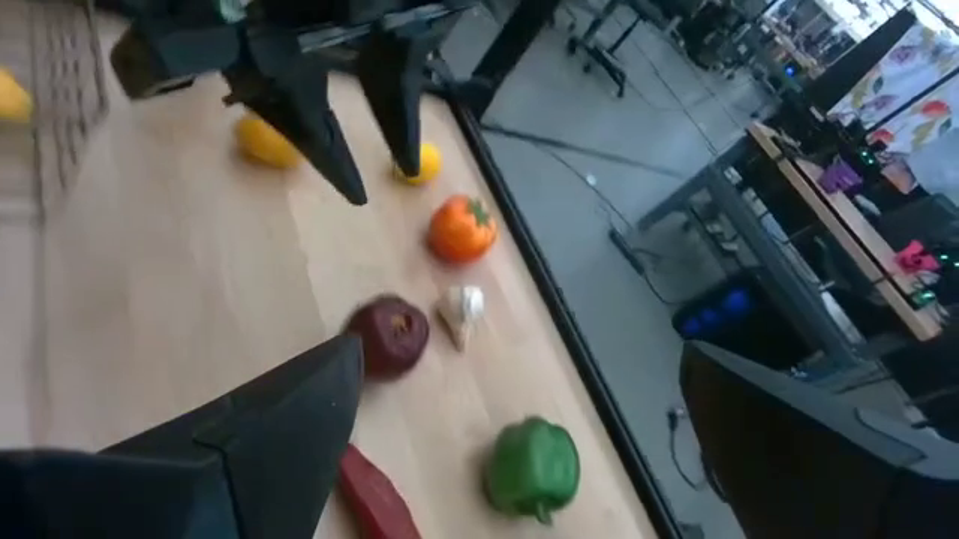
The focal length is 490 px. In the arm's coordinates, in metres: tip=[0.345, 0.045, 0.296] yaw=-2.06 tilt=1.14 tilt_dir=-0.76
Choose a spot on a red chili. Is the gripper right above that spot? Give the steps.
Red chili: pixel (375, 500)
Spot straight below the gripper: below the image
Gap right in the image ≈ 0.060 m
Gap up in the image ≈ 0.043 m
Image right, in the arm's axes = (cos(yaw), sin(yaw)) = (cos(-2.06), sin(-2.06)) = (-0.470, -0.883)
Image up, in the arm's axes = (-sin(yaw), cos(yaw)) = (0.883, -0.470)
Move = gap right × image right + gap up × image up = 0.060 × (-0.470, -0.883) + 0.043 × (0.883, -0.470) = (0.010, -0.073) m
Goal = tip + move = (0.345, 0.045) + (0.010, -0.073) = (0.355, -0.028) m
Length of the move = √(0.010² + (-0.073)²) = 0.074 m
Lined up (within 0.02 m)? 0.074 ≥ 0.02, so no
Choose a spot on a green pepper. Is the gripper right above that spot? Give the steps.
Green pepper: pixel (531, 473)
Spot straight below the gripper: below the image
Gap right in the image ≈ 0.182 m
Gap up in the image ≈ 0.075 m
Image right, in the arm's axes = (cos(yaw), sin(yaw)) = (cos(-2.06), sin(-2.06)) = (-0.470, -0.883)
Image up, in the arm's axes = (-sin(yaw), cos(yaw)) = (0.883, -0.470)
Move = gap right × image right + gap up × image up = 0.182 × (-0.470, -0.883) + 0.075 × (0.883, -0.470) = (-0.019, -0.196) m
Goal = tip + move = (0.345, 0.045) + (-0.019, -0.196) = (0.326, -0.151) m
Length of the move = √((-0.019)² + (-0.196)²) = 0.197 m
Lined up (within 0.02 m)? 0.197 ≥ 0.02, so no
